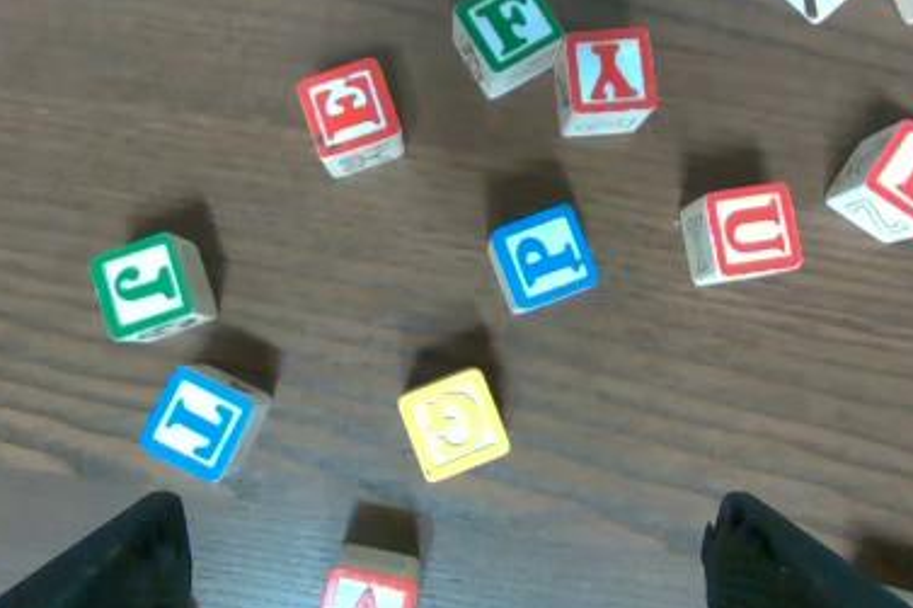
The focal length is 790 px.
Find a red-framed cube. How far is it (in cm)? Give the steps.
Position in the image: (347, 100)
Opposite edges: (312, 131), (392, 104)
Span in pixels = sqrt((392 - 312)^2 + (131 - 104)^2) = 84 px
Real span: about 3.0 cm
Distance from the camera = focal length * real span / span in pixels = 790 * 3.0 / 84 = 28.2 cm
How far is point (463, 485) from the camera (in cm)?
29.0
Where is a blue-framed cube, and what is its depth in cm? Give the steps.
Position in the image: (541, 250)
Opposite edges: (496, 276), (587, 242)
Span in pixels = sqrt((587 - 496)^2 + (276 - 242)^2) = 97 px
Real span: about 3.3 cm
Distance from the camera = focal length * real span / span in pixels = 790 * 3.3 / 97 = 26.9 cm
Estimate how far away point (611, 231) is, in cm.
30.1
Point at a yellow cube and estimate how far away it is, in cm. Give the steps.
Position in the image: (449, 413)
Opposite edges: (437, 380), (470, 468)
Span in pixels = sqrt((470 - 437)^2 + (468 - 380)^2) = 94 px
Real span: about 3.1 cm
Distance from the camera = focal length * real span / span in pixels = 790 * 3.1 / 94 = 26.1 cm
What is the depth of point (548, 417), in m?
0.29
